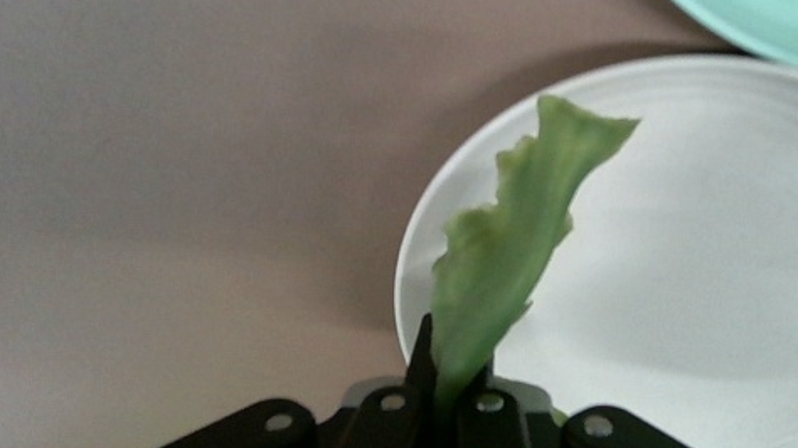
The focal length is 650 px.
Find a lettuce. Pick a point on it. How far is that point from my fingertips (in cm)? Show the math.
Where the fingertips would meet: pixel (457, 373), depth ≈ 16.4 cm
Lettuce: pixel (521, 238), depth ≈ 13.0 cm
Ahead = object depth - fingertip depth = 13.0 - 16.4 = -3.4 cm
Right of the fingertips ≈ 1.5 cm
Down from the fingertips ≈ -4.0 cm
Distance = √(ahead² + right² + down²) = √((-3.4)² + 1.5² + (-4.0)²) = 5.5 cm
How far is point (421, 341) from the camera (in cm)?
14.7
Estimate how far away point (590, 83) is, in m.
0.192
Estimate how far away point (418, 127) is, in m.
0.230
